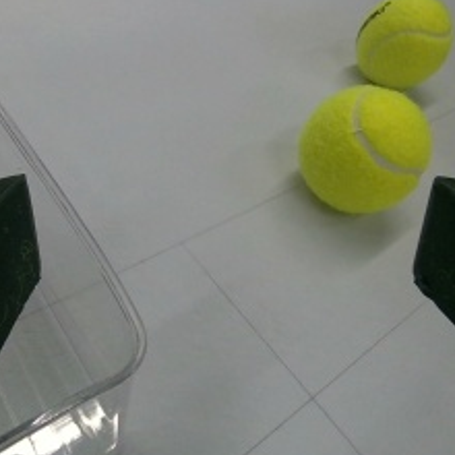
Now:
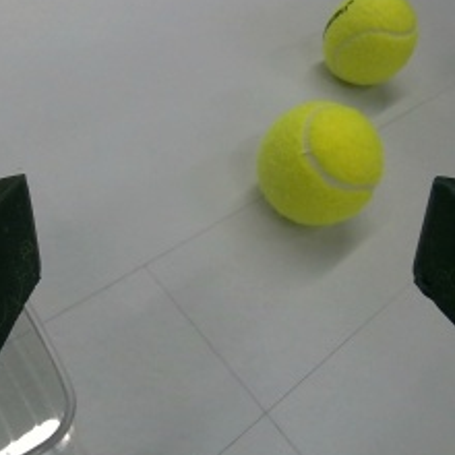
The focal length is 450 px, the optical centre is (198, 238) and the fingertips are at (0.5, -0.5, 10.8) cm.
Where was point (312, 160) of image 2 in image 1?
[362, 139]
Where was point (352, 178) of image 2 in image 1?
[404, 160]
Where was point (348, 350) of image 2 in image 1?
[395, 338]
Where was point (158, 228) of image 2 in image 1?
[195, 208]
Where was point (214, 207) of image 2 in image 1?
[251, 192]
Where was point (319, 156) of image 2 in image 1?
[370, 135]
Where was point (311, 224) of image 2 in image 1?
[353, 211]
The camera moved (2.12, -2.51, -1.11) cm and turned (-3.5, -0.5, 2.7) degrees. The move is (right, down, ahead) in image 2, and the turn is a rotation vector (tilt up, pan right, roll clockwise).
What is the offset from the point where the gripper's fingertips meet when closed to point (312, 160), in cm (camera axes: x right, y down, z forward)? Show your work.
Match in image 1: (362, 139)
Lens distortion: small
Corrected for the turn = (362, 139) rotated by (3.5, 0.5, -2.7) degrees = (364, 101)
Disparity in y = 101 − 160 = -59 px
Pixels from centre = 101 − 238 = -137 px
Depth = (focal length × move down − pixels from centre × move ahead) ÷ disparity = (450 × (-2.51) − (-137) × (-1.11)) ÷ (-59) = (-1129.5 − 152.07) ÷ (-59) = -1281.57 ÷ (-59) = 21.7 cm
Right of the camera = (x − centre x) × depth ÷ focal length = (312 − 198) × 21.7 ÷ 450 = 5.5 cm
Down from the camera = (y − centre y) × depth ÷ focal length = (160 − 238) × 21.7 ÷ 450 = -3.8 cm
Offset = (right, down, depth) − fingertips = (5.5, -3.8, 21.7) − (0.5, -0.5, 10.8) = (5.0, -3.3, 10.9) cm
Between the fingers? no
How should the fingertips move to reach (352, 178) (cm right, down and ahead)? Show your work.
Match in image 1: (404, 160)
Lens distortion: small
Corrected for the turn = (404, 160) rotated by (3.5, 0.5, -2.7) degrees = (407, 121)
Disparity in y = 121 − 178 = -57 px
Pixels from centre = 121 − 238 = -117 px
Depth = (focal length × move down − pixels from centre × move ahead) ÷ disparity = (450 × (-2.51) − (-117) × (-1.11)) ÷ (-57) = (-1129.5 − 129.87) ÷ (-57) = -1259.37 ÷ (-57) = 22.1 cm
Right of the camera = (x − centre x) × depth ÷ focal length = (352 − 198) × 22.1 ÷ 450 = 7.6 cm
Down from the camera = (y − centre y) × depth ÷ focal length = (178 − 238) × 22.1 ÷ 450 = -2.9 cm
Offset = (right, down, depth) − fingertips = (7.6, -2.9, 22.1) − (0.5, -0.5, 10.8) = (7.1, -2.4, 11.3) cm
Between the fingers? no
